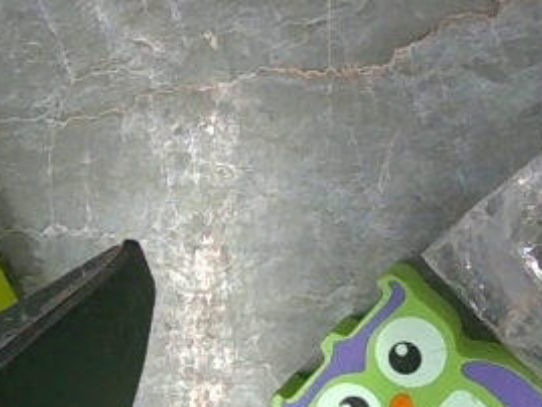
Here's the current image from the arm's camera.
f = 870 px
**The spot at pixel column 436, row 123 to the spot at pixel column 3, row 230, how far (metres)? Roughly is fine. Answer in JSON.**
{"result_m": 0.13}

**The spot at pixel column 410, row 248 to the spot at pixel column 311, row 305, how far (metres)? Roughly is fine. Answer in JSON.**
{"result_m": 0.03}

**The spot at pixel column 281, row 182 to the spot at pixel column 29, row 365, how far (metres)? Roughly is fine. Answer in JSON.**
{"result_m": 0.14}

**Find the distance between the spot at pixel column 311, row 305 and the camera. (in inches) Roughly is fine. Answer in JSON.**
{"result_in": 9}

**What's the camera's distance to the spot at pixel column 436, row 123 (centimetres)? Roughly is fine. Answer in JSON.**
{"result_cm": 22}

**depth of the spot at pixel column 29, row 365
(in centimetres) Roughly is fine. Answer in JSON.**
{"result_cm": 10}

